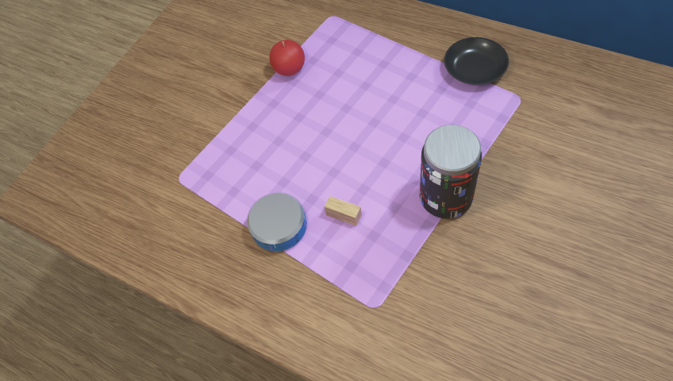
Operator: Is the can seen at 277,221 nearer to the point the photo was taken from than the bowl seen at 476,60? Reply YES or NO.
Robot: YES.
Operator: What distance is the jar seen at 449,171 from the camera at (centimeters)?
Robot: 69.9 centimeters.
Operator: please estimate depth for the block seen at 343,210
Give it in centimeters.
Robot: 80.6 centimeters.
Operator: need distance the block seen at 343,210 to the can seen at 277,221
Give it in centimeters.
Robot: 9.7 centimeters.
